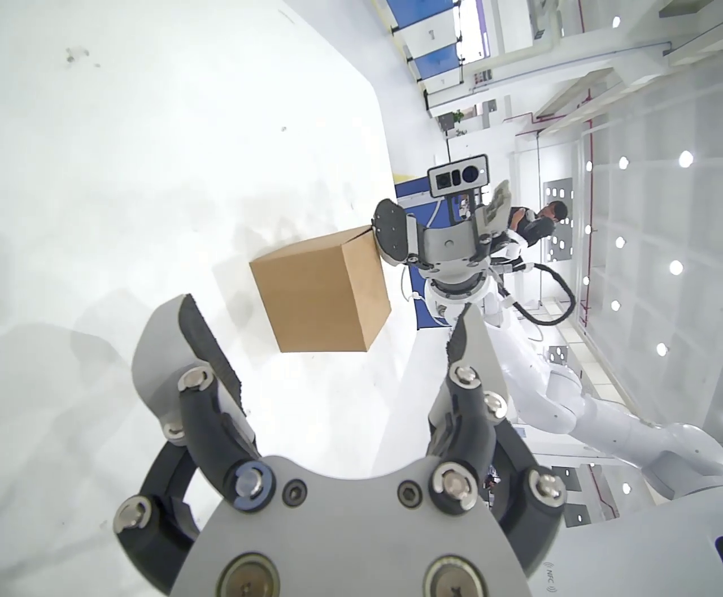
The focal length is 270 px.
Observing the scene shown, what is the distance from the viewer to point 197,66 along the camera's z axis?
17.4 centimetres

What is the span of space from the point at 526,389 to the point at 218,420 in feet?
1.72

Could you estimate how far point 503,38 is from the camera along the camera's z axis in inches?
160.81

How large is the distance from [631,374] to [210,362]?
751.4cm

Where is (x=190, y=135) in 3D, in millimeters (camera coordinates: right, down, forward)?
(-104, -109, 167)

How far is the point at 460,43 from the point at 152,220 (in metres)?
6.00

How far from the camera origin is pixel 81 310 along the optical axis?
0.11 meters

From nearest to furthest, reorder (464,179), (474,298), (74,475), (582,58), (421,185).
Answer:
(74,475), (464,179), (474,298), (421,185), (582,58)

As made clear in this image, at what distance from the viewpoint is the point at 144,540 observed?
0.06 metres

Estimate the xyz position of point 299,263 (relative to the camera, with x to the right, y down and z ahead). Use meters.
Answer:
(-0.038, -0.030, 0.196)

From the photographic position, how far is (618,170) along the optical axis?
15.748 ft

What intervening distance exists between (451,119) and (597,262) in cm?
455.4

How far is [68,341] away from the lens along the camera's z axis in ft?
0.35

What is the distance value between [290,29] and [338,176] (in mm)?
166

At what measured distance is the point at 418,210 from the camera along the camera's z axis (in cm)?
118.2

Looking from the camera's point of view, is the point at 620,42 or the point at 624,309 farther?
the point at 624,309

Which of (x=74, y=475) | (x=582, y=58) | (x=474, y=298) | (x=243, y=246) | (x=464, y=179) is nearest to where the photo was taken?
(x=74, y=475)

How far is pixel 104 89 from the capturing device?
0.402 feet

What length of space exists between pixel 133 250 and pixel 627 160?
7284mm

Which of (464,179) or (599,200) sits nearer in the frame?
(464,179)

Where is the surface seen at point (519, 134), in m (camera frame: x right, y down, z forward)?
(3.738, -3.801, 5.789)

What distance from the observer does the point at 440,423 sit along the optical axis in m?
0.09

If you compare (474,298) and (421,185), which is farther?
(421,185)
